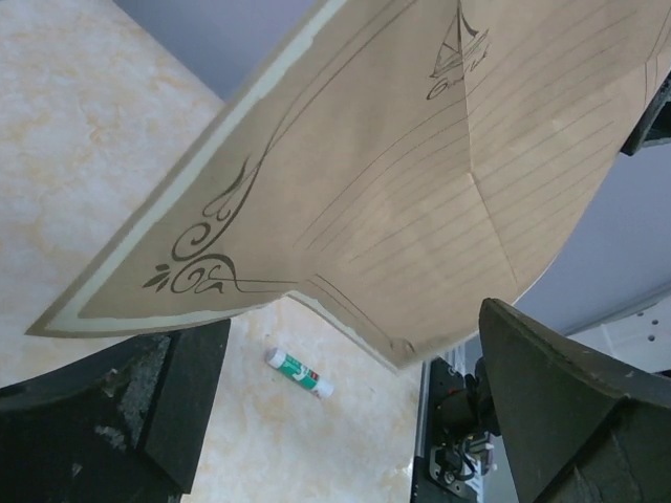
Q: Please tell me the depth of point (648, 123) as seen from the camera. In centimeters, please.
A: 19.9 centimeters
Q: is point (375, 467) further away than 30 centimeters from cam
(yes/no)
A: yes
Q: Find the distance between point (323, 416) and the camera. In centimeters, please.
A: 50.9 centimeters
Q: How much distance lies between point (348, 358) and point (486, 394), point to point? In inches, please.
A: 7.1 inches
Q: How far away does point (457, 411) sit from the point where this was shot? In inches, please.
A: 23.9 inches
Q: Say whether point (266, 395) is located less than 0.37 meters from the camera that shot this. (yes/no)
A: no
